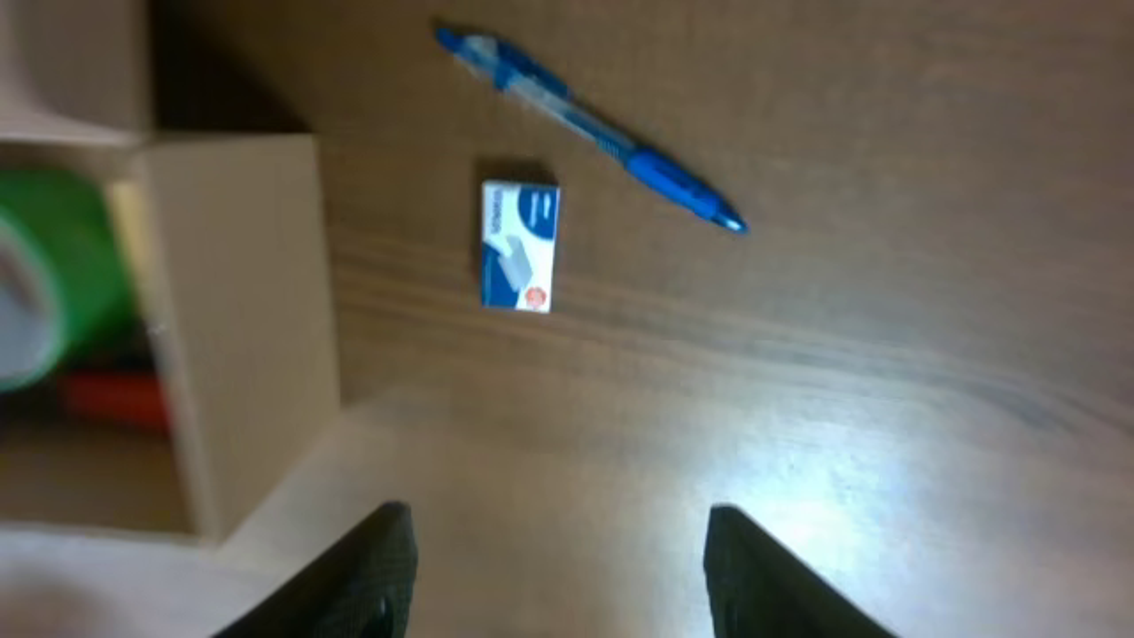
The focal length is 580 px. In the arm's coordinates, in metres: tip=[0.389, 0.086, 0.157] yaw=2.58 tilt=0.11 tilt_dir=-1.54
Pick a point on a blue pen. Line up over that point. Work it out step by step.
Blue pen: pixel (493, 59)
Spot straight below the gripper: (588, 271)
Error right in the picture ≈ -0.037 m
Error up in the picture ≈ 0.085 m
Picture right, in the arm's axes = (cos(yaw), sin(yaw)) = (cos(2.58), sin(2.58)) = (-0.846, 0.533)
Picture up, in the arm's axes = (-sin(yaw), cos(yaw)) = (-0.533, -0.846)
Move = error right × picture right + error up × picture up = -0.037 × (-0.846, 0.533) + 0.085 × (-0.533, -0.846) = (-0.014, -0.092) m
New position = tip + move = (0.389, 0.086) + (-0.014, -0.092) = (0.375, -0.006) m
Length of the move = √((-0.014)² + (-0.092)²) = 0.093 m
Lined up before the move (within 0.02 m)? 0.093 ≥ 0.02, so no
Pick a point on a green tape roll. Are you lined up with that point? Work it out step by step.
Green tape roll: pixel (64, 280)
Spot straight below the gripper: (588, 271)
Error right in the picture ≈ -0.208 m
Error up in the picture ≈ 0.002 m
Picture right, in the arm's axes = (cos(yaw), sin(yaw)) = (cos(2.58), sin(2.58)) = (-0.846, 0.533)
Picture up, in the arm's axes = (-sin(yaw), cos(yaw)) = (-0.533, -0.846)
Move = error right × picture right + error up × picture up = -0.208 × (-0.846, 0.533) + 0.002 × (-0.533, -0.846) = (0.175, -0.113) m
New position = tip + move = (0.389, 0.086) + (0.175, -0.113) = (0.564, -0.027) m
Length of the move = √(0.175² + (-0.113)²) = 0.208 m
Lined up (within 0.02 m)? 0.208 ≥ 0.02, so no
